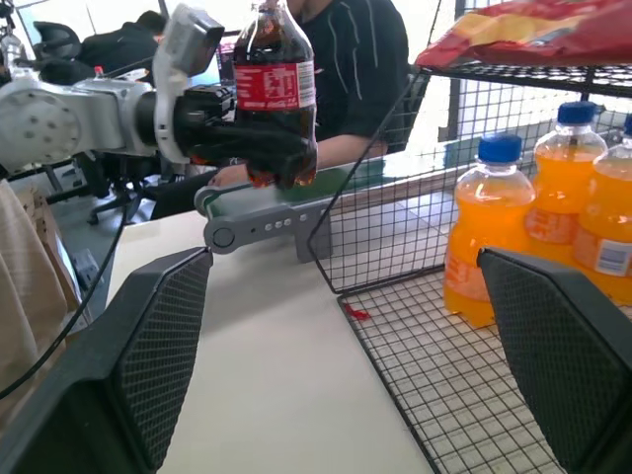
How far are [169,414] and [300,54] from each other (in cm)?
28.6

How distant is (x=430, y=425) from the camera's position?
0.26m

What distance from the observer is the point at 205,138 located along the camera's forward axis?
322mm

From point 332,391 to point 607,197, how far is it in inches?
10.48

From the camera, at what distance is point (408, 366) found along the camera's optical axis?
30.5 centimetres

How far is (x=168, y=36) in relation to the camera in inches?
11.99

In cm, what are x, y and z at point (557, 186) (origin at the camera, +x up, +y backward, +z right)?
(4.5, -34.4, 21.9)

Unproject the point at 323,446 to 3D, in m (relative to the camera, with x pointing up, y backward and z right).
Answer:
(-0.139, -0.256, 0.008)

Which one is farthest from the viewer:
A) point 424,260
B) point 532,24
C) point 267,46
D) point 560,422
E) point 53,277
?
point 53,277

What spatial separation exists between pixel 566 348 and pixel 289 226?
368 mm

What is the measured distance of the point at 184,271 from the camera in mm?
81

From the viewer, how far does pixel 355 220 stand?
1.558 ft

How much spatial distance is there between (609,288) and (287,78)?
12.68 inches

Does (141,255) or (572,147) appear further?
(141,255)

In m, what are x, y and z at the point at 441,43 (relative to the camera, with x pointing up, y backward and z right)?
(0.126, -0.253, 0.085)

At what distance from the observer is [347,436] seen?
0.26 m

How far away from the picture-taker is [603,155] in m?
0.32

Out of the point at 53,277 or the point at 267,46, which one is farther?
the point at 53,277

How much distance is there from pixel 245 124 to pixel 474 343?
0.847 ft

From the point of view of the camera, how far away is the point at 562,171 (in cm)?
33.9

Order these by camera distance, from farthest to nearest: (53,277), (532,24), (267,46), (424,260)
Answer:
1. (53,277)
2. (424,260)
3. (267,46)
4. (532,24)

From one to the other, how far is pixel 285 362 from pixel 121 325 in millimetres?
277

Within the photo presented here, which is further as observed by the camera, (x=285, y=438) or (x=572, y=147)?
(x=572, y=147)
